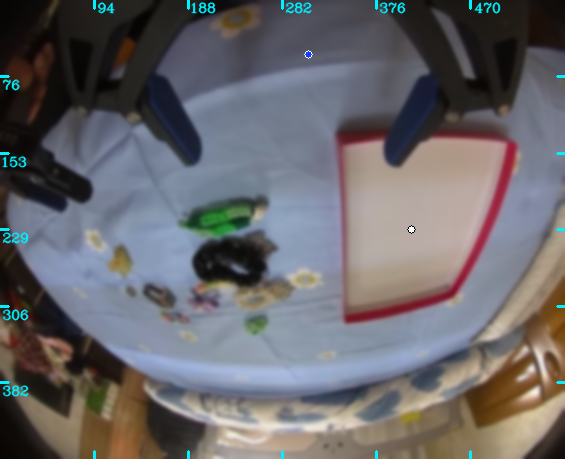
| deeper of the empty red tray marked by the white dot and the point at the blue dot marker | empty red tray marked by the white dot |
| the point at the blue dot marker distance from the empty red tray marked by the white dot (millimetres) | 214 |
